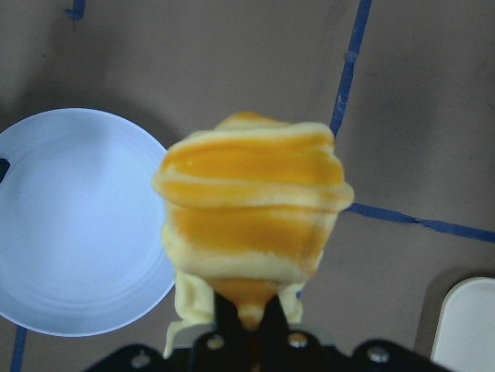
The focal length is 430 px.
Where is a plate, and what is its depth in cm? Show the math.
Position in the image: (72, 224)
Edges: (53, 110), (68, 336)
Size in pixels = √((68 - 53)² + (336 - 110)²) = 226 px
Real size ≈ 19.8 cm
Depth = focal length · real size / size in pixels = 430 · 19.8 / 226 = 37.7 cm
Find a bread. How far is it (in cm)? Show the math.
Position in the image: (253, 206)
Edges: (162, 237), (334, 226)
Size in pixels = √((334 - 162)² + (237 - 226)²) = 172 px
Real size ≈ 5.6 cm
Depth = focal length · real size / size in pixels = 430 · 5.6 / 172 = 14.0 cm
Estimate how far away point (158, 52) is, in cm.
37.5
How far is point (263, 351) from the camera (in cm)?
11.3
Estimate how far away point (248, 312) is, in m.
0.132
